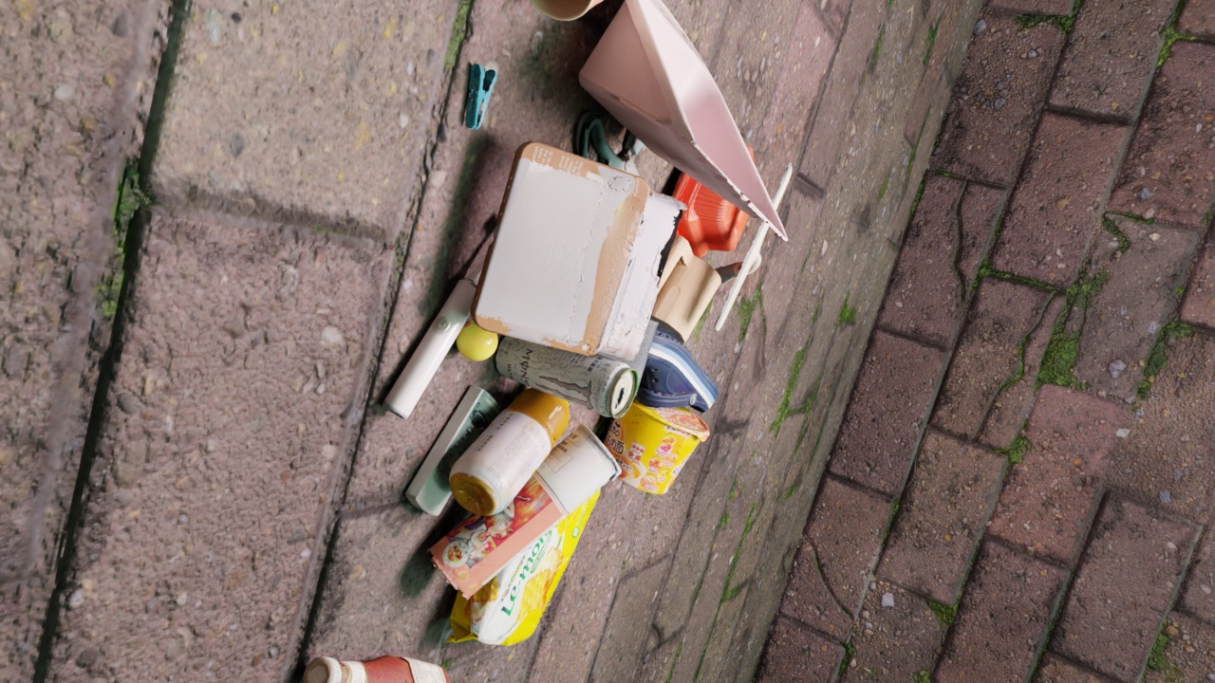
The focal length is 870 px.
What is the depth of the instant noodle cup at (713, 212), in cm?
120.6
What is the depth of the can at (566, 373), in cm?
91.3
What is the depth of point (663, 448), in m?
1.164
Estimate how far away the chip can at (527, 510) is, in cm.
94.2
